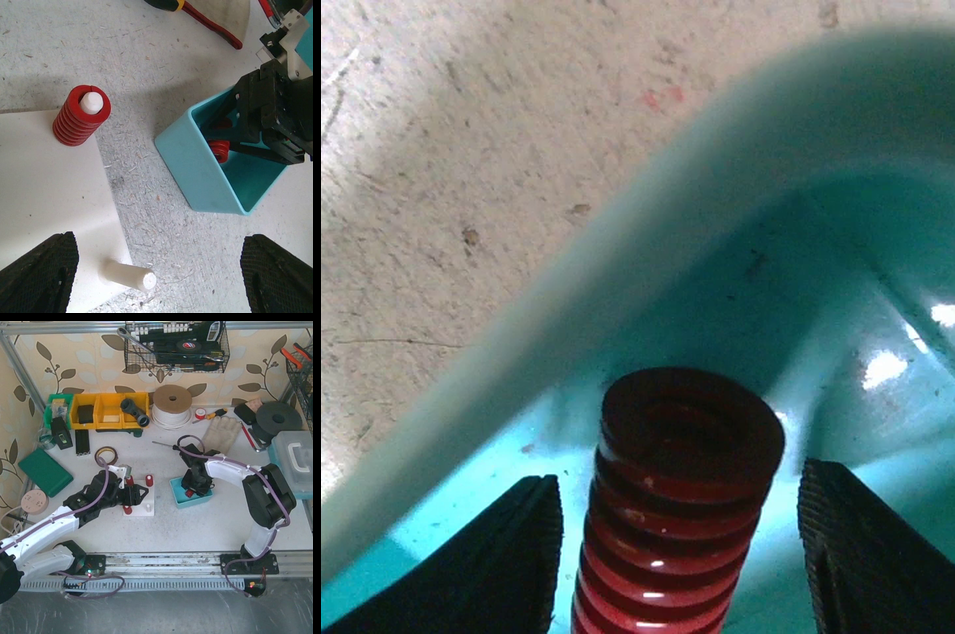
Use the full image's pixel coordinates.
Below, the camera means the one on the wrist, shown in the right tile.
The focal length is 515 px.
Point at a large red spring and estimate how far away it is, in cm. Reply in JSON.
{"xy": [685, 488], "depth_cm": 8.4}
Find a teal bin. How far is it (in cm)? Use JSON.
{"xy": [646, 251], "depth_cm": 9.0}
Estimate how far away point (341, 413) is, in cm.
11.4
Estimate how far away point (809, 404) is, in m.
0.098
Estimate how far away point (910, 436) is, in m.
0.097
